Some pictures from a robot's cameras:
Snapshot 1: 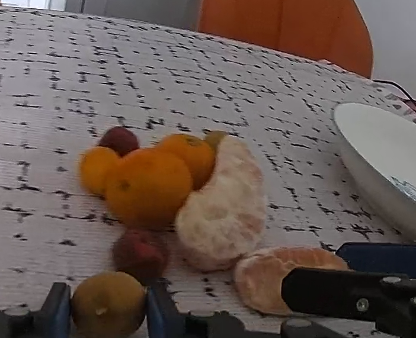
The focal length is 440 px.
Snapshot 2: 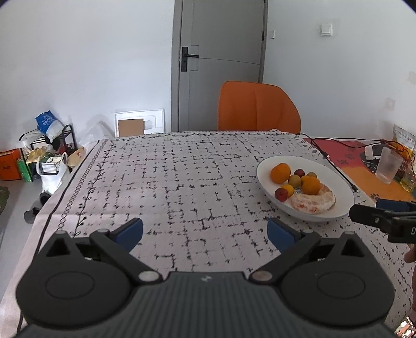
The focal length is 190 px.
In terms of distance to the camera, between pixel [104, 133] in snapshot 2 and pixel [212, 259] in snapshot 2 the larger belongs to pixel [104, 133] in snapshot 2.
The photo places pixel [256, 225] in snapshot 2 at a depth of two hundred eighty-two millimetres.
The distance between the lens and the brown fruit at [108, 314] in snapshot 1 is one hundred thirty-three millimetres.
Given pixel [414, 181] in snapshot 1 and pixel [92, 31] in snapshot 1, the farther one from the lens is pixel [92, 31] in snapshot 1.
